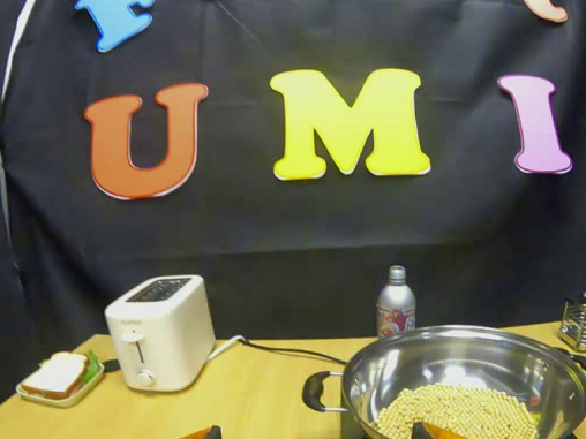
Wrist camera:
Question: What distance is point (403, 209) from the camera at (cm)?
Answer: 78.1 centimetres

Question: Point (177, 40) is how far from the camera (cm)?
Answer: 79.8 centimetres

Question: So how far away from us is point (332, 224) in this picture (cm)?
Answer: 79.6 centimetres

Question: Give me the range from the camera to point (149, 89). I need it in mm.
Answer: 801 millimetres

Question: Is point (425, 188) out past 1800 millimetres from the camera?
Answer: no

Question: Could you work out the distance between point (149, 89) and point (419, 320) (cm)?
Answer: 90.5 centimetres

